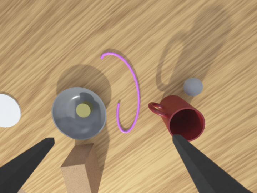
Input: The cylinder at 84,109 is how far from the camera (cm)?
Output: 38.6 centimeters
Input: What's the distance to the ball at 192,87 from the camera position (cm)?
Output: 36.1 centimeters
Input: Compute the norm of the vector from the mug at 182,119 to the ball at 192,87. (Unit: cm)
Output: 8.9 centimeters
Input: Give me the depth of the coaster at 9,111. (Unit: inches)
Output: 16.5 inches
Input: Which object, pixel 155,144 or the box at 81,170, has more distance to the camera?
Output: pixel 155,144
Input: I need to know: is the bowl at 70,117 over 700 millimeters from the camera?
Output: no
